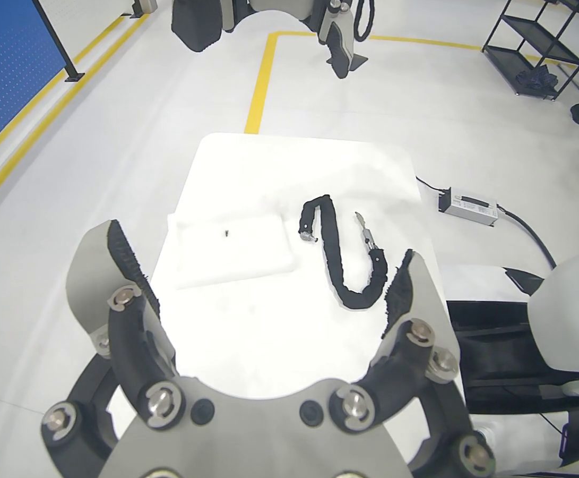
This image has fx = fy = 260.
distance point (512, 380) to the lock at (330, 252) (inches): 27.3
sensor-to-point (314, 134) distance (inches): 68.9
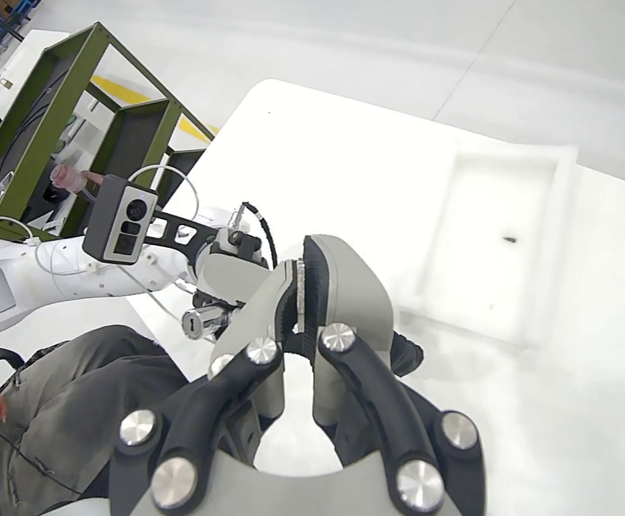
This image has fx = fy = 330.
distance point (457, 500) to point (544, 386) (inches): 15.6
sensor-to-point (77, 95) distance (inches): 33.3
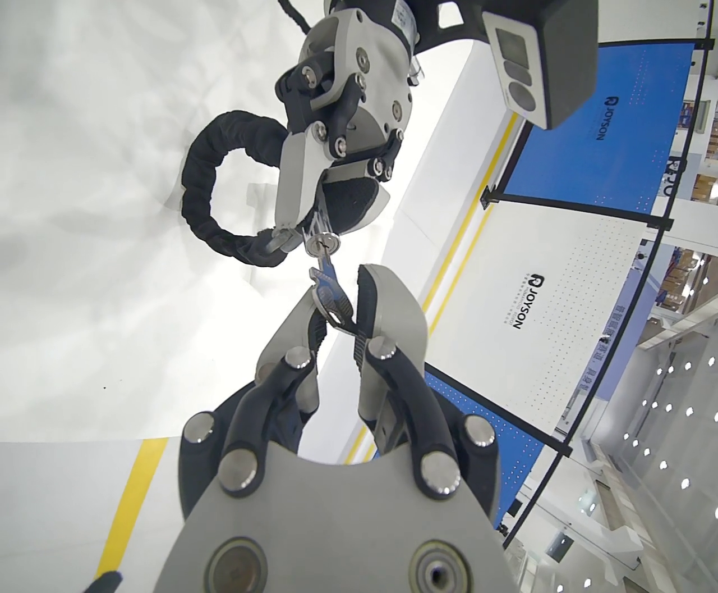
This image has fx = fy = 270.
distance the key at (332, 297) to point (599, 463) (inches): 231.3
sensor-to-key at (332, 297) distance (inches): 4.5
